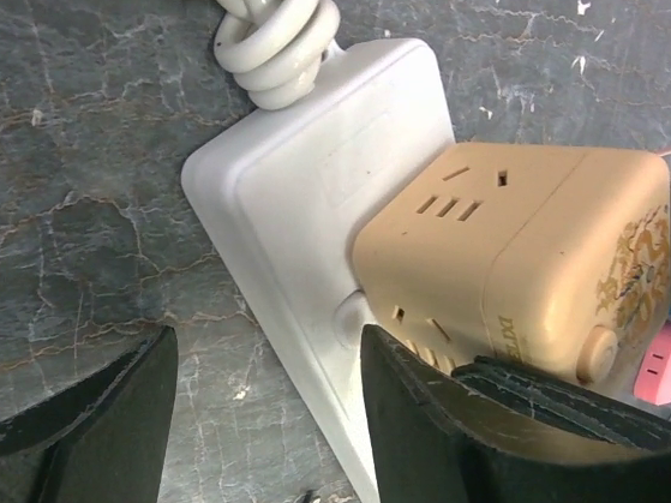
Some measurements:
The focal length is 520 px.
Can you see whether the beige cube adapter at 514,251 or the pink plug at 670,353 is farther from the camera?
the pink plug
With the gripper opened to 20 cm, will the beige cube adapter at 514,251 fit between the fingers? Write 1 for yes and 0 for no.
1
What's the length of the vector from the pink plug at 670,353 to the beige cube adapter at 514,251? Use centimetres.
38.2 cm
